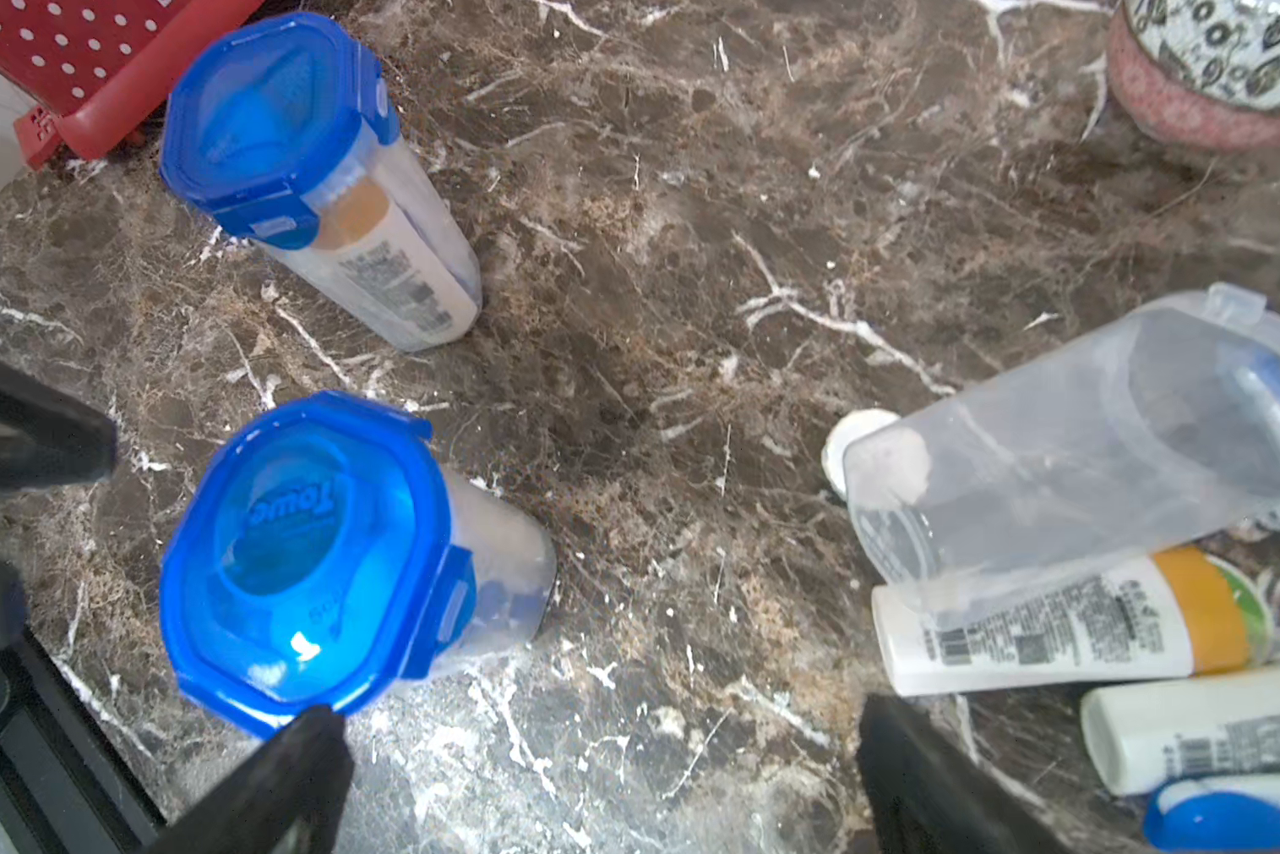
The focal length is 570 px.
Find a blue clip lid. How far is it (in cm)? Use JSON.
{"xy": [314, 577], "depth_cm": 15.3}
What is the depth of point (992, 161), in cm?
31.0
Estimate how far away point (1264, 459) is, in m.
0.191
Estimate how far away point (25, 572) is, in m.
0.350
